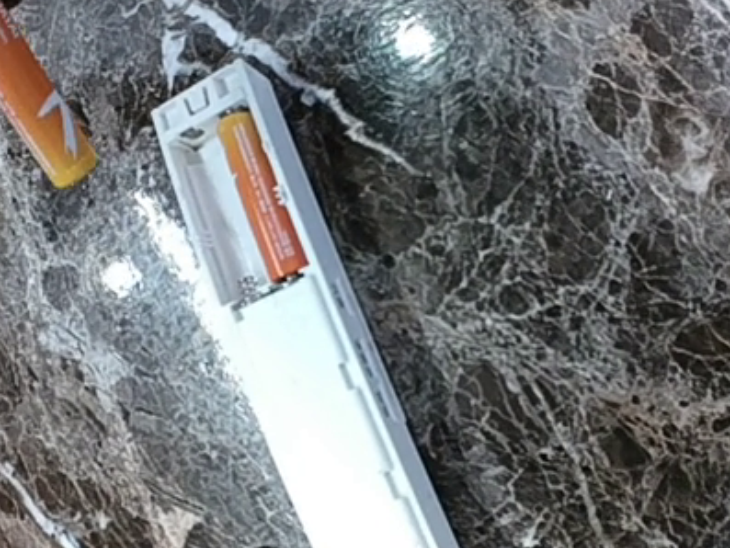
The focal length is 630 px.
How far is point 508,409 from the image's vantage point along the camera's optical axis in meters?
0.15

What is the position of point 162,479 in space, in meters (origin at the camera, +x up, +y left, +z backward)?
(-0.062, 0.062, -0.178)

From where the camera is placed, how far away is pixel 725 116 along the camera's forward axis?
0.14 metres

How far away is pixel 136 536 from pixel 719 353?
0.18 meters

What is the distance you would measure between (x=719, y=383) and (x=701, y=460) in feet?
0.07

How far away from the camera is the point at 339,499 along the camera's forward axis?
13.8 cm

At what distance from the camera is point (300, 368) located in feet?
0.47

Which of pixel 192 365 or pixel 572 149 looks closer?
pixel 572 149

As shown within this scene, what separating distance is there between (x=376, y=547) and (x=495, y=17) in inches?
5.37

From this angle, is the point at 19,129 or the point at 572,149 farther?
the point at 572,149

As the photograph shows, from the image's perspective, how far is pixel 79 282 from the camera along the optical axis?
18.8cm

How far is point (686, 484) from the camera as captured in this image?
138mm

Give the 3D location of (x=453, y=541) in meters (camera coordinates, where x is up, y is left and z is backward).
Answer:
(-0.067, -0.021, -0.147)

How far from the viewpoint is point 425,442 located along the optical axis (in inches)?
6.17

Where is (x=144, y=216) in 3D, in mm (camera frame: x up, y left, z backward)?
(17, 67, -183)

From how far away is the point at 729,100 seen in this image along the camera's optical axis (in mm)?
138

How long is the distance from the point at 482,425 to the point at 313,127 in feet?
0.30

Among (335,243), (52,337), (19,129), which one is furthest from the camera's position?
(52,337)

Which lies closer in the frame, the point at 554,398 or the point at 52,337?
the point at 554,398

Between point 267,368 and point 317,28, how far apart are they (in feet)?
0.31

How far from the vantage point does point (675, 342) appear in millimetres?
141

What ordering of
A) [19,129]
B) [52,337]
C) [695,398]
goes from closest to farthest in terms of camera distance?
1. [19,129]
2. [695,398]
3. [52,337]
